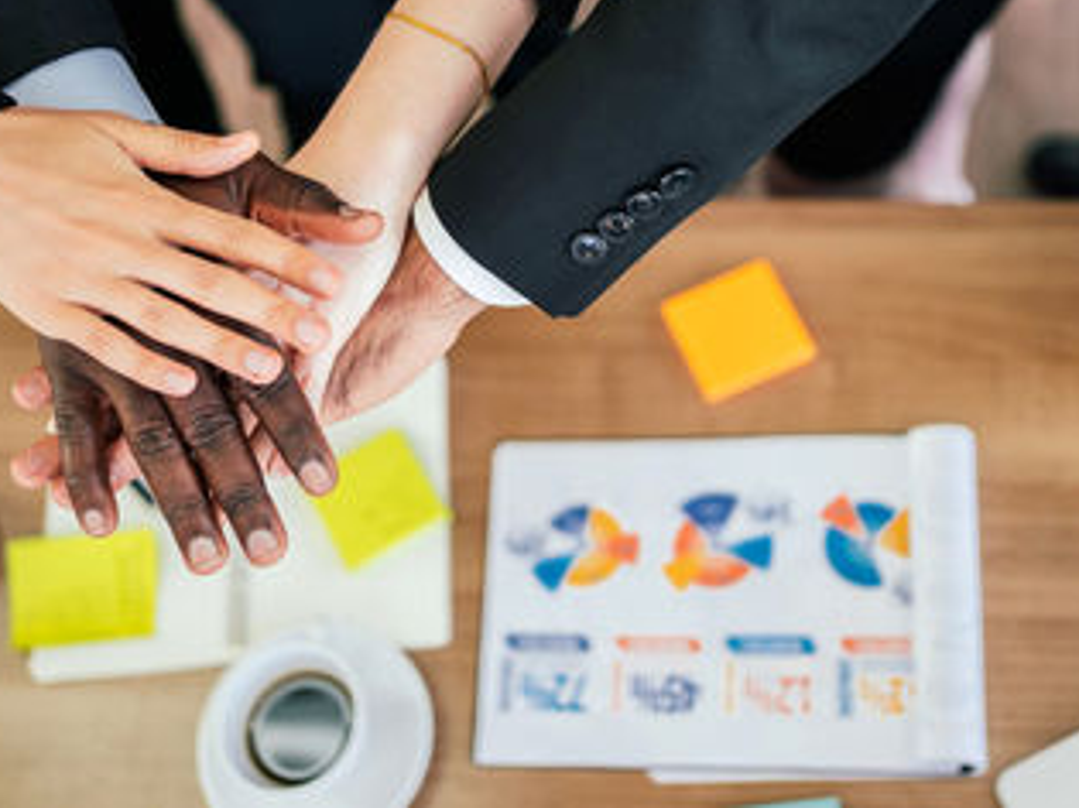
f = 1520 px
Checking the saucer seen at 371,730 against the orange sticky note seen at 738,330, the farther from the camera turns out to be the orange sticky note.
The photo places the printed chart document seen at 734,611 at a depth of 91.0 centimeters.
The distance from the camera to the spot at pixel 196,299 is 85.8 centimeters.
Measured from the camera, the spot at pixel 419,508 is 94.4 centimeters away.
Taking depth into account, the printed chart document seen at 734,611 and the saucer seen at 371,730 are 22.6 centimeters apart.
The camera is separated from the spot at pixel 63,378 by 88.3 centimeters.
In the real scene, the spot at pixel 419,508 and the spot at pixel 1019,641 are separated by 36.8 centimeters, point to point.
From the viewpoint of this photo, the spot at pixel 1019,641 is 89.2 centimeters away.
